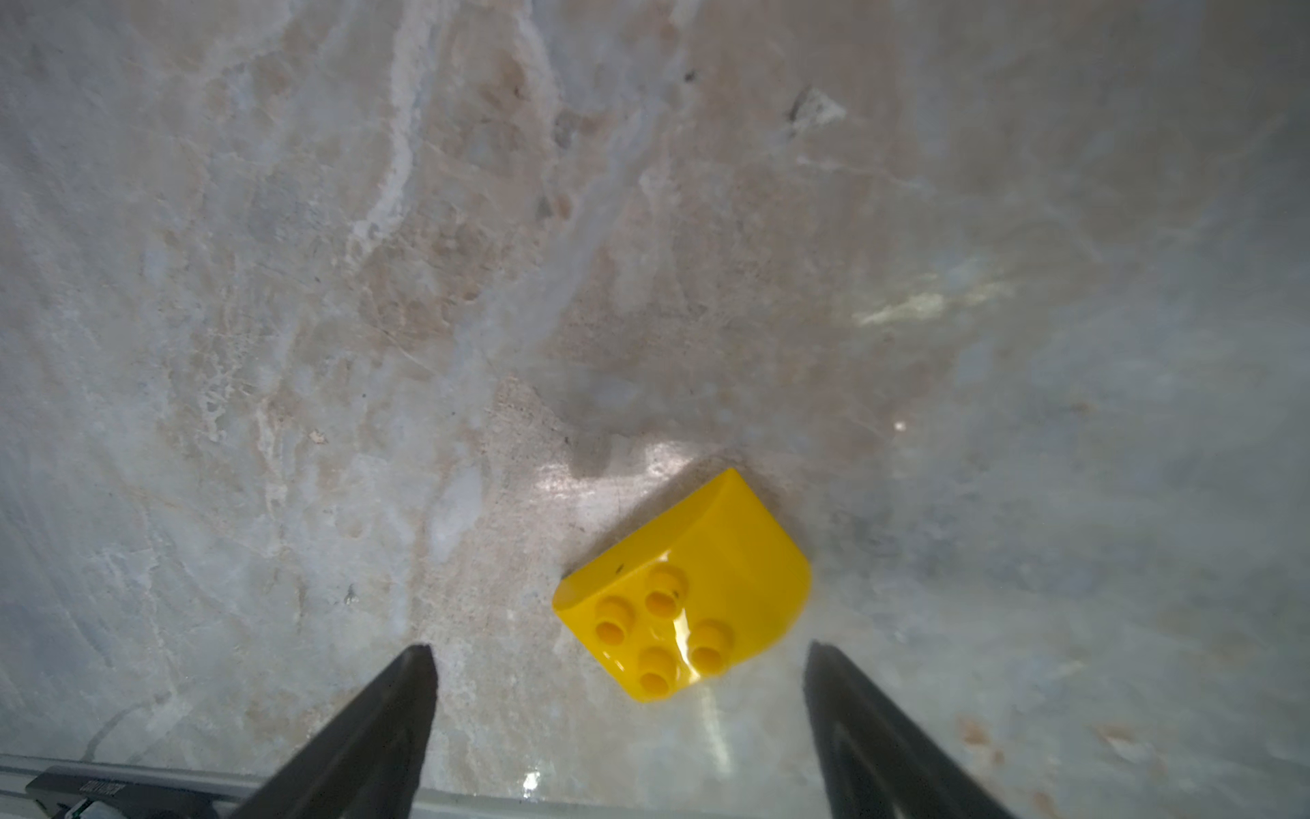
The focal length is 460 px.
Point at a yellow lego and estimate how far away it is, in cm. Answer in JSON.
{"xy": [688, 598], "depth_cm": 10.0}
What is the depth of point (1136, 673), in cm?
10.1
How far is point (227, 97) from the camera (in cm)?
11.1
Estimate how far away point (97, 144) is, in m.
0.126
